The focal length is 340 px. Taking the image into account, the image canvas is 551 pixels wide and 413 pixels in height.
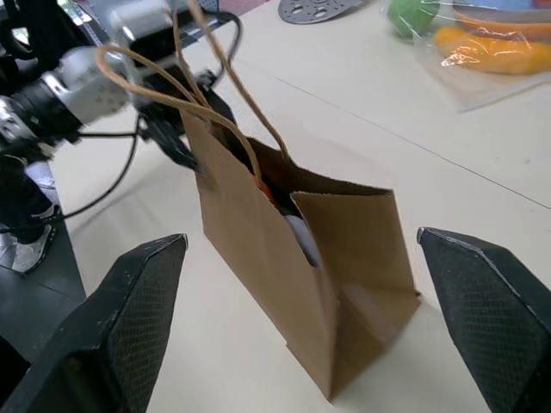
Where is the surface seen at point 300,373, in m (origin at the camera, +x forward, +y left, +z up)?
(0.254, -0.022, -0.126)

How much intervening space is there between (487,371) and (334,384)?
0.186 metres

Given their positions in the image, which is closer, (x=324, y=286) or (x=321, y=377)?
(x=324, y=286)

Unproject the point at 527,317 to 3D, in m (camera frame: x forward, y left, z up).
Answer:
(0.060, -0.046, -0.020)

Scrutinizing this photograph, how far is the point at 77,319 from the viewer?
2.37 inches

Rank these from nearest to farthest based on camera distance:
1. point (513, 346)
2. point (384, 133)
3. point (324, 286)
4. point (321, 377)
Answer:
point (513, 346) → point (324, 286) → point (321, 377) → point (384, 133)

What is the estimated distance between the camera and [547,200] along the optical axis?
304 millimetres

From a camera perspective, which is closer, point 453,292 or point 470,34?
point 453,292

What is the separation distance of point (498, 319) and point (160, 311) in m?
0.072

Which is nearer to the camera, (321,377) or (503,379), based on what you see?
(503,379)

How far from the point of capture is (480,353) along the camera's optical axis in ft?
0.241

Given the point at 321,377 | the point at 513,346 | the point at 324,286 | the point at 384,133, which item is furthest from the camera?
the point at 384,133

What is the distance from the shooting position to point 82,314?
6.1 centimetres

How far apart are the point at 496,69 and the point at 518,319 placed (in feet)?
1.557

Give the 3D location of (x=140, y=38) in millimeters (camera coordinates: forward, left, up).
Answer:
(238, 92, 119)

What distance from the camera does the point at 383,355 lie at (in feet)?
0.795

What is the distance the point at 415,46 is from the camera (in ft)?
1.664

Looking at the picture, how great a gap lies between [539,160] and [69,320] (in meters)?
0.413

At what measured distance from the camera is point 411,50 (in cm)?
50.3

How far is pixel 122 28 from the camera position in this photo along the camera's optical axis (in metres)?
0.233

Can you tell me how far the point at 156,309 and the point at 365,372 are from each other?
0.209 metres

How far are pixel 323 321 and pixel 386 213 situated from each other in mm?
65

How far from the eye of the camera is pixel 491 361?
0.070 meters
